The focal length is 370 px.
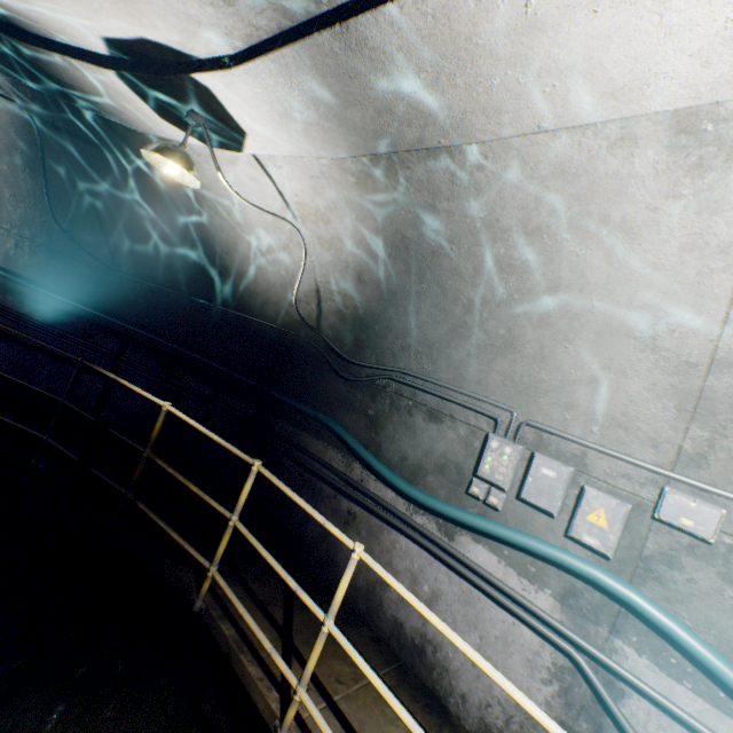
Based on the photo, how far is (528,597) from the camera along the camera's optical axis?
2.90m

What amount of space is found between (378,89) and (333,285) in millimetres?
2333

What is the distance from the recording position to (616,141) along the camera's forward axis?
1.80 metres

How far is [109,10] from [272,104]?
0.98 metres

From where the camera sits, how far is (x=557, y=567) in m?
2.83

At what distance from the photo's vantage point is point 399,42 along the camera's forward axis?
66.0 inches

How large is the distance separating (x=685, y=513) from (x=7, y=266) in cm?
853

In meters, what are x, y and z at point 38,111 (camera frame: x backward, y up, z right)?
(-4.37, 3.04, -3.91)

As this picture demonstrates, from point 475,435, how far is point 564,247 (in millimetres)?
1780

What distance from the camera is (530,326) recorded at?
2.90 m

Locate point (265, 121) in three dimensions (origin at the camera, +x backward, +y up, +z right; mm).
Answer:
(-2736, 1826, -757)

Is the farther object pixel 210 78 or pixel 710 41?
pixel 210 78

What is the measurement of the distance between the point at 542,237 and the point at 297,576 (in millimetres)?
3983

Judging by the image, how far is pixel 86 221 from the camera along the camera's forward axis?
17.4 feet

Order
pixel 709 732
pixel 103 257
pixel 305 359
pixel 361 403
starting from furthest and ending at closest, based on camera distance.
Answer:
1. pixel 103 257
2. pixel 305 359
3. pixel 361 403
4. pixel 709 732

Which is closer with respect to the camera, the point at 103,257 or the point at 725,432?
the point at 725,432

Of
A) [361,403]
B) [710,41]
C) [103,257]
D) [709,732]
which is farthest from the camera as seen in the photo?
[103,257]

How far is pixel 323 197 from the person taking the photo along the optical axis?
11.5 feet

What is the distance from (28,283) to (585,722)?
8048mm

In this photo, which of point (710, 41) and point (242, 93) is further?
point (242, 93)

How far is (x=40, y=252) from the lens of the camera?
5512mm

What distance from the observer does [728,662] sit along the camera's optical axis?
209 centimetres

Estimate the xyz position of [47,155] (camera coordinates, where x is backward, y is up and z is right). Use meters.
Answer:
(-4.84, 2.79, -4.21)
